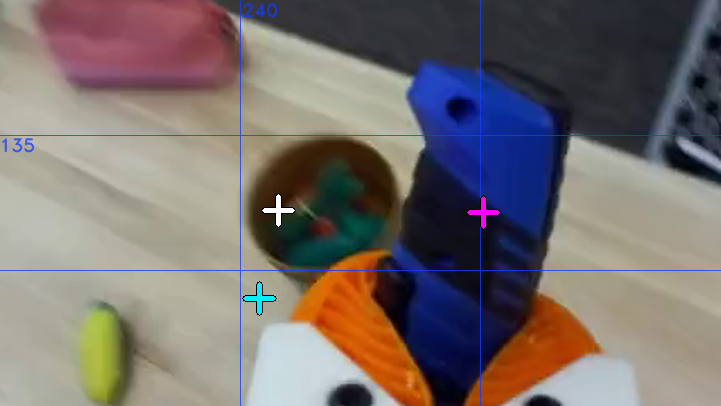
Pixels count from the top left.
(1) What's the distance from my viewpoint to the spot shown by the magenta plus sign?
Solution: Close to 16.2 cm.
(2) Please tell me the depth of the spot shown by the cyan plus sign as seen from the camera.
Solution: Depth: 61.6 cm.
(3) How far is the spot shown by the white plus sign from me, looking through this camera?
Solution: It's 59.3 cm away.
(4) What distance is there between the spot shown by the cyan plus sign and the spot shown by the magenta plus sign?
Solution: They're about 48.1 cm apart.
